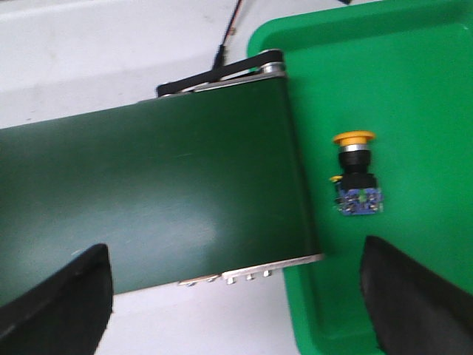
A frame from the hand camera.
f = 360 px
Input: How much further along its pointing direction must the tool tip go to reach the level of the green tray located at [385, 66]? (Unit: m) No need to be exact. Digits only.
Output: 0.29
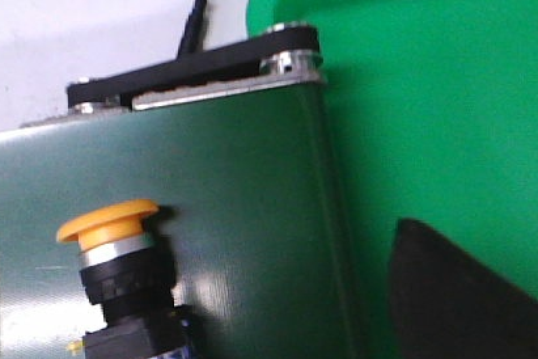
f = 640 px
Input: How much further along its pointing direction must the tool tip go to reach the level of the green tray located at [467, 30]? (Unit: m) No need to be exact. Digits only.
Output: 0.21
